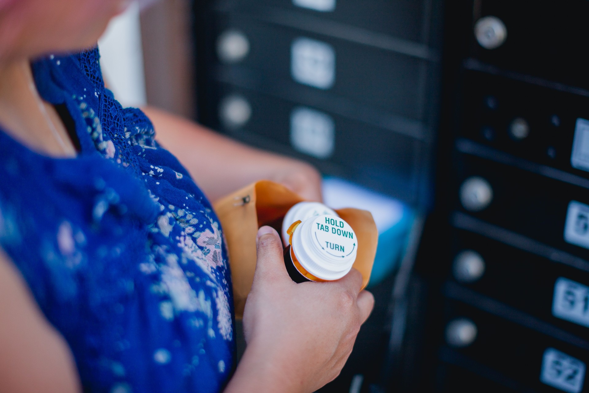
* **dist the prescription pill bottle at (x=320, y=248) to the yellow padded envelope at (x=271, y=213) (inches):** 3.7
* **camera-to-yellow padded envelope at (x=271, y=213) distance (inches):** 20.0
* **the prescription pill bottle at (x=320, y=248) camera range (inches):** 16.6
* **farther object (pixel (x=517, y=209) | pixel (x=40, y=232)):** pixel (x=517, y=209)
